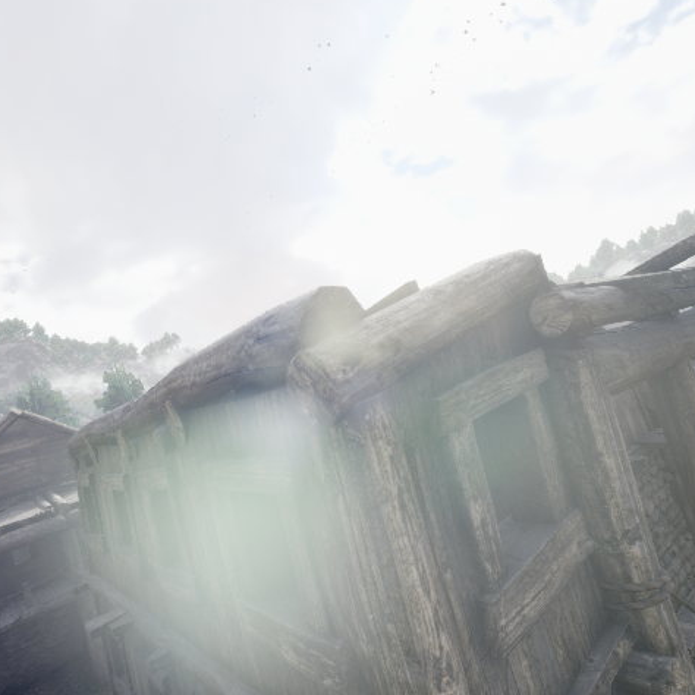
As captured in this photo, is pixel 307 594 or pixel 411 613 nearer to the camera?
pixel 411 613

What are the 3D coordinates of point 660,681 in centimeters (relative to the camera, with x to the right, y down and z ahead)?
(213, 230, 324)

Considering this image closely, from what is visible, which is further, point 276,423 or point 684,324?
point 684,324

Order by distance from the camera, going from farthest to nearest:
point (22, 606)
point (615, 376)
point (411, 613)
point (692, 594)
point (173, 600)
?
point (22, 606), point (692, 594), point (173, 600), point (615, 376), point (411, 613)

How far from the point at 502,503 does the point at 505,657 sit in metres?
3.83

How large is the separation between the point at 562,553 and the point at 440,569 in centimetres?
115

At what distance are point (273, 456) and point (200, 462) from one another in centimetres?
137

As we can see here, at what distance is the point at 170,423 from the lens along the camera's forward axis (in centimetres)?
427

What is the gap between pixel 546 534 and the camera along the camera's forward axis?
329 cm

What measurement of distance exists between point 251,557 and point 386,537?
5.17ft

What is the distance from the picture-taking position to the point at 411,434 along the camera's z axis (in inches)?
108

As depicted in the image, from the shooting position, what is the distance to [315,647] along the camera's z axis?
281 centimetres

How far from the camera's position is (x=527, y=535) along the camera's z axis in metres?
3.35

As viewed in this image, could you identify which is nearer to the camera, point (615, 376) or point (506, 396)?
point (506, 396)

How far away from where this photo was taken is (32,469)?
52.7 ft

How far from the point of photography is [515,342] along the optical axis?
3645 mm

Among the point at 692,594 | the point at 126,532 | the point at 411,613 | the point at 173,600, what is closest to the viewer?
the point at 411,613

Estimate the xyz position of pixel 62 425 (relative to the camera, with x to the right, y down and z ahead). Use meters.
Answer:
(-10.95, 3.05, 16.99)

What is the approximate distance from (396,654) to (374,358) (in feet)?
5.08

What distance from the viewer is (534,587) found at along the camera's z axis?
297 cm

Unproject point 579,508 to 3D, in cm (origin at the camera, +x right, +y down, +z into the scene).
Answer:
(171, 121, 356)

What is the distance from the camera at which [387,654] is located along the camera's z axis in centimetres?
239

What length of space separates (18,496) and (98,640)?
574 centimetres
